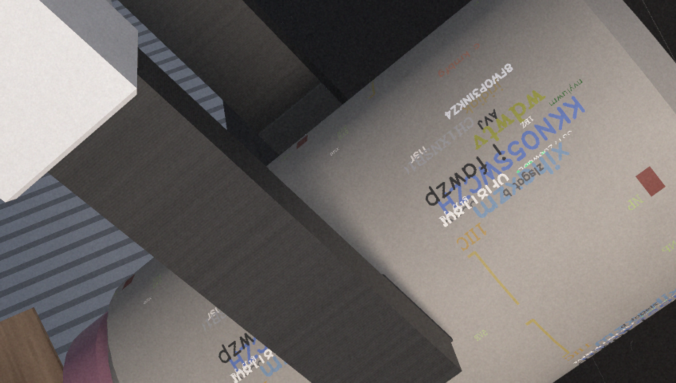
depth of pixel (346, 181)
(Unit: millimeters) Roughly is fine. Write numbers in words.
two hundred eight millimetres
From pixel (151, 179), how far is pixel (346, 181)? (Unit: millimeters) Roughly is fine. Write numbers in words.
fifty-nine millimetres
What's the depth of pixel (54, 235) in this frame? (Unit: millimeters) Roughly is fine. Write numbers in words.
one thousand nine hundred nineteen millimetres
How far into the scene is pixel (510, 9), counting from the camera? (Unit: millimeters) Roughly is fine. Write numbers in words.
two hundred four millimetres
From this vantage point, how far off is pixel (531, 1)? (Unit: millimeters) Roughly is fine. Write numbers in words.
two hundred one millimetres
Please report the distance between the lens and pixel (151, 179). (Unit: millimeters) Roughly is fine. Write numbers in words.
one hundred fifty-eight millimetres
what depth is pixel (451, 128) at
(Unit: millimeters) Roughly is fine. Write numbers in words.
one hundred ninety-nine millimetres
